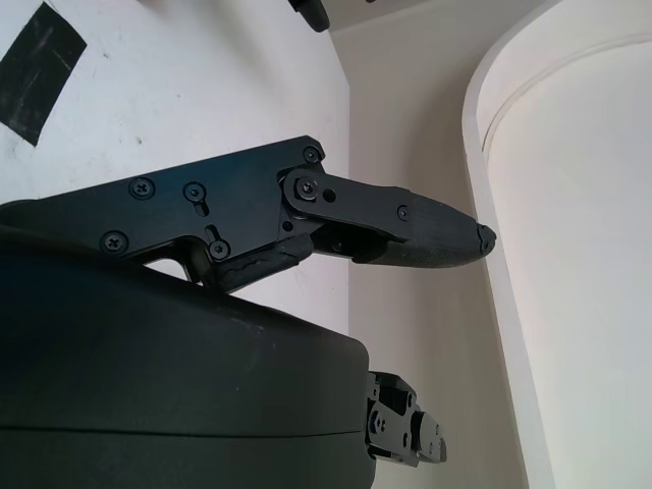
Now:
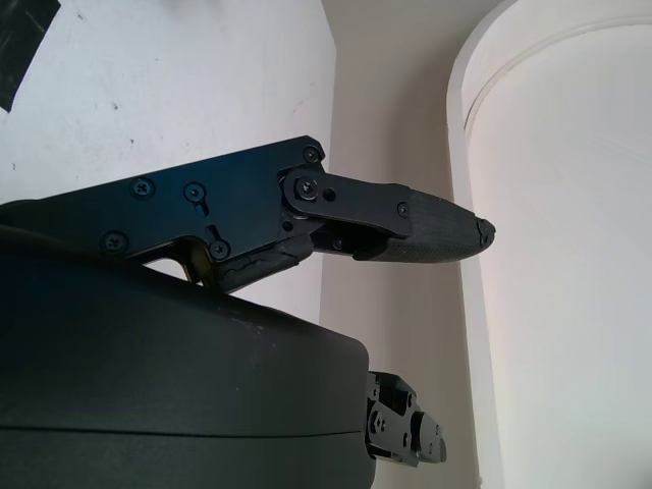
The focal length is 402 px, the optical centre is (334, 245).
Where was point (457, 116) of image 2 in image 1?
[475, 141]
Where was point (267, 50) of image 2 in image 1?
[283, 86]
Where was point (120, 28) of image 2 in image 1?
[143, 65]
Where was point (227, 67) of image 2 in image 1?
[245, 103]
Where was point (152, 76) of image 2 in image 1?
[173, 111]
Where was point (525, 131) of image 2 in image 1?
[544, 152]
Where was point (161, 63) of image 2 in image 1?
[182, 99]
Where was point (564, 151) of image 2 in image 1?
[588, 169]
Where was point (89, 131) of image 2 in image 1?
[112, 165]
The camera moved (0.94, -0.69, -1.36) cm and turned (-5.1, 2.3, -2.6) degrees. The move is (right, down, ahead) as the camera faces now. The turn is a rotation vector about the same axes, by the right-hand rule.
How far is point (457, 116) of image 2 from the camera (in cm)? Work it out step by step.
In image 1: (475, 141)
Lens distortion: small
With the camera's turn undone = (475, 141) rotated by (5.1, -2.3, 2.6) degrees = (466, 110)
Disparity in x = 466 − 457 = 9 px, too small to triangulate
Depth by eye ≈ 65.8 cm
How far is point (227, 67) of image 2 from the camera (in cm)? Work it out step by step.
In image 1: (245, 103)
Lens distortion: small
With the camera's turn undone = (245, 103) rotated by (5.1, -2.3, 2.6) degrees = (232, 55)
Disparity in y = 55 − 67 = -12 px
Pixels from centre = 55 − 245 = -190 px
Depth = (focal length × move down − pixels from centre × move ahead) ÷ disparity = (402 × (-0.69) − (-190) × (-1.36)) ÷ (-12) = (-277.38 − 258.4) ÷ (-12) = -535.78 ÷ (-12) = 44.6 cm
